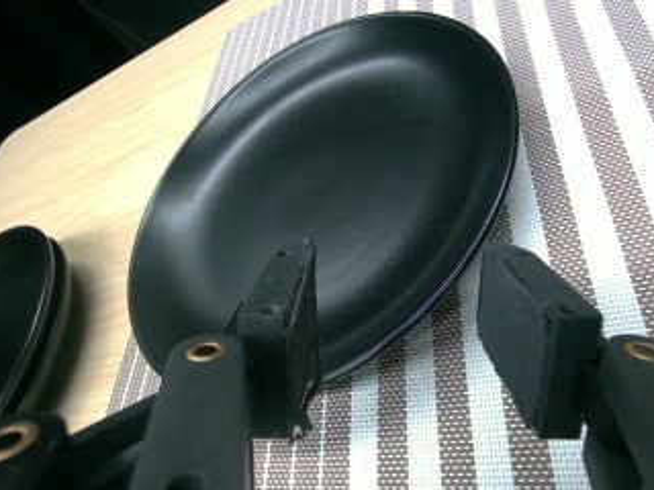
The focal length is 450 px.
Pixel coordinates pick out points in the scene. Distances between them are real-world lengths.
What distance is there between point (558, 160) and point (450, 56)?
0.075 meters

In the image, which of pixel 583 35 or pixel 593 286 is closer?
pixel 593 286

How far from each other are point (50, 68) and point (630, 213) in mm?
1846

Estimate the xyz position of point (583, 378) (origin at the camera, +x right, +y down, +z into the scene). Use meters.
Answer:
(0.040, 0.021, 0.067)

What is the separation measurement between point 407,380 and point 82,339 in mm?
228

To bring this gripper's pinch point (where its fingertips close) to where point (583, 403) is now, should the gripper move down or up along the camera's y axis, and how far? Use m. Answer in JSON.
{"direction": "down", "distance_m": 0.019}

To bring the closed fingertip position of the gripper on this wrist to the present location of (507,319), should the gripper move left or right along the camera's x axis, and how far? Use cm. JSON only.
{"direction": "right", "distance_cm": 1.8}

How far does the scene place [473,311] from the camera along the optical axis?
0.531ft

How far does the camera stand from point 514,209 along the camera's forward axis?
0.173 metres

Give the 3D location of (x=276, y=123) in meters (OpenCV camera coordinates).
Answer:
(-0.030, -0.075, 0.278)

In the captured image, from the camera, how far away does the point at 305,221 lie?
23.0cm

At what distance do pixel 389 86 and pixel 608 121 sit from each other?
0.365 feet

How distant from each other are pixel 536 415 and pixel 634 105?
151 millimetres

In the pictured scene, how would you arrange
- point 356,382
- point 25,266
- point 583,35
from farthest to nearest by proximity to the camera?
point 25,266 → point 583,35 → point 356,382

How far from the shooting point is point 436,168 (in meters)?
0.198

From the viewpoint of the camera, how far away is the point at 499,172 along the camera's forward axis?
15.8cm

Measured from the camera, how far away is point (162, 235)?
0.262 meters

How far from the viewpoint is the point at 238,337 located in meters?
0.075

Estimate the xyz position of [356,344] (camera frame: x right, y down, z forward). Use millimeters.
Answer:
(11, 36, 161)

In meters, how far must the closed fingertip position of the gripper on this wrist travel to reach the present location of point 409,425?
0.073

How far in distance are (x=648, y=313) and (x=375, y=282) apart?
0.098 m

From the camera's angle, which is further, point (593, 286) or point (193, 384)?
point (593, 286)

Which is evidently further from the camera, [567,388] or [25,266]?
[25,266]

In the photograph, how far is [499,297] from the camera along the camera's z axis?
3.39 inches

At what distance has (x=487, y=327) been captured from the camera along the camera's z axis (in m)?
0.093

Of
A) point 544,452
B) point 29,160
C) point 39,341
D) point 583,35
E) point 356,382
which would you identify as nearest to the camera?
point 544,452

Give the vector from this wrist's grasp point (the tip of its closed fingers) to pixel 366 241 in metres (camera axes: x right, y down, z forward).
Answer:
(0.001, -0.008, 0.091)
